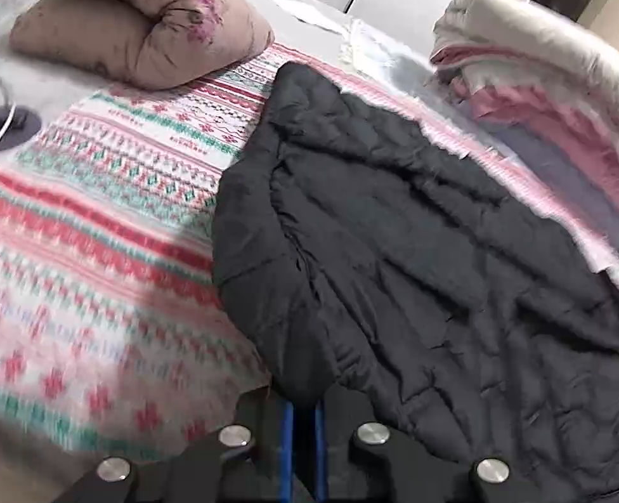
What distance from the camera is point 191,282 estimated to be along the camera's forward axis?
25.3cm

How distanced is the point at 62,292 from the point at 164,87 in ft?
0.894

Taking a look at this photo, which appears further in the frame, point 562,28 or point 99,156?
point 562,28

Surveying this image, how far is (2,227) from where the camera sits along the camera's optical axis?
0.203 m

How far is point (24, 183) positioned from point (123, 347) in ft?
0.509

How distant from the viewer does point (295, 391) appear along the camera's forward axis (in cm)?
10.1

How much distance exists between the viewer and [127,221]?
0.259m

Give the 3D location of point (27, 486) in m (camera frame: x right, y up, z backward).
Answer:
(-0.133, -0.110, -0.124)

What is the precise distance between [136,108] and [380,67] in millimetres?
733

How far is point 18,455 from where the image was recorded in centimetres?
13.1

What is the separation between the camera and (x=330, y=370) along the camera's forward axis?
10.5cm

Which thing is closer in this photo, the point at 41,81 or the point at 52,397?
the point at 52,397

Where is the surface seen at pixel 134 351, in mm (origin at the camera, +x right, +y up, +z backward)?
(-99, -56, -201)

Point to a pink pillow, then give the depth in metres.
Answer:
(139, 27), 0.342 metres

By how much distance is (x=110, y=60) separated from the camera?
349 mm

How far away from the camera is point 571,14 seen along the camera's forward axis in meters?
2.435

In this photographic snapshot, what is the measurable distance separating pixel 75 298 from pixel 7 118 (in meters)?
0.213

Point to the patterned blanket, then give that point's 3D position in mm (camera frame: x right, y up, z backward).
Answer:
[89, 243], at (-147, 7, -232)

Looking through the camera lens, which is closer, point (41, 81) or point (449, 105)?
point (41, 81)

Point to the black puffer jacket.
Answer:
[444,268]
